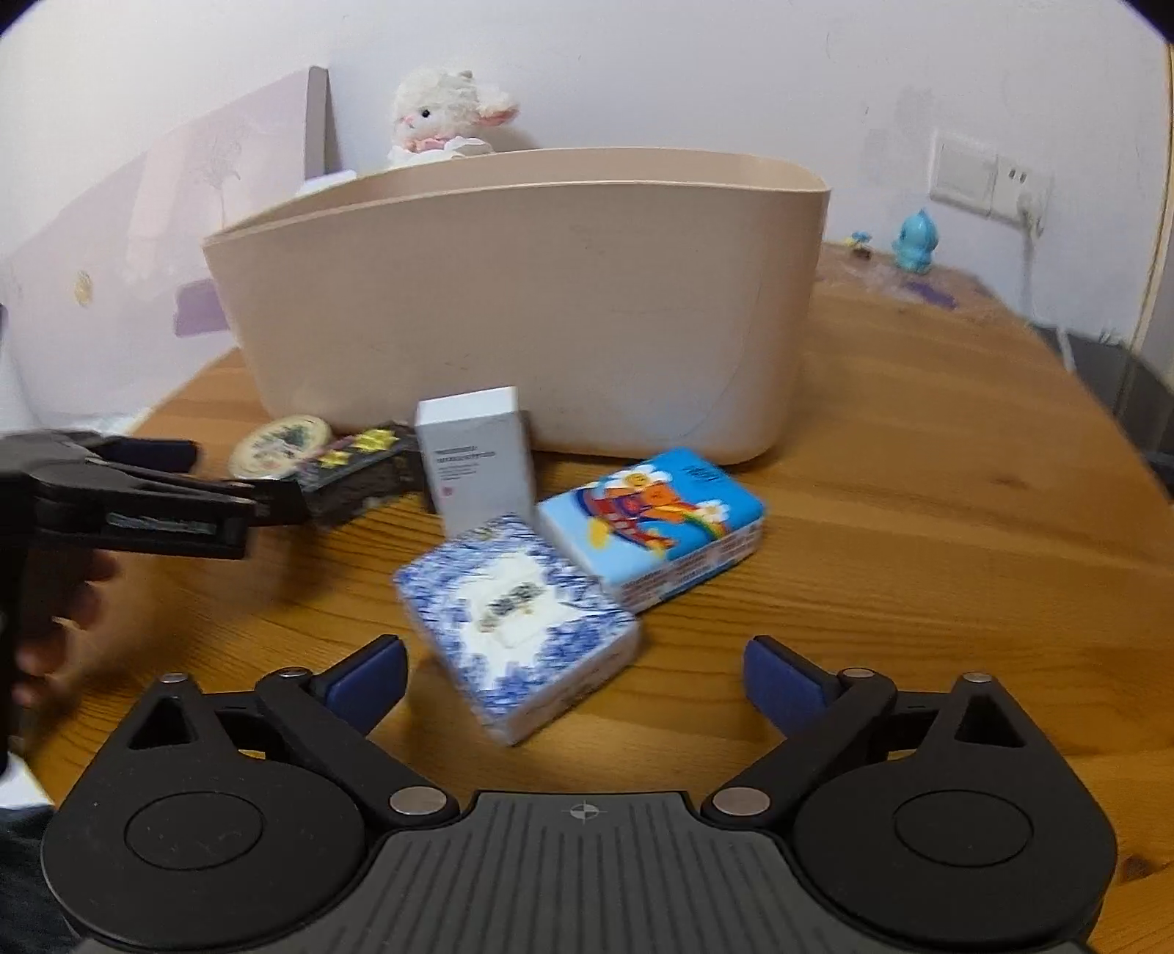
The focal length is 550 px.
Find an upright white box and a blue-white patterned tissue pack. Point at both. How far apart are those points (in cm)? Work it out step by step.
Upright white box: at (475, 459), depth: about 17.2 cm
Blue-white patterned tissue pack: at (514, 621), depth: about 15.0 cm
Offset across the image: about 4.9 cm
Depth offset = 17.2 - 15.0 = 2.2 cm
Straight-line distance = sqrt(offset across the image^2 + depth offset^2) = sqrt(4.9^2 + 2.2^2) = 5.4 cm
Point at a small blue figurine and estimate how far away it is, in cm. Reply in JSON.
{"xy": [914, 243], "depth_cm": 47.4}
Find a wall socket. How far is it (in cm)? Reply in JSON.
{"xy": [984, 177], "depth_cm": 42.9}
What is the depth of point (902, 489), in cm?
21.6
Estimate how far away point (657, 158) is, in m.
0.303
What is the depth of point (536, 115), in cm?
54.5
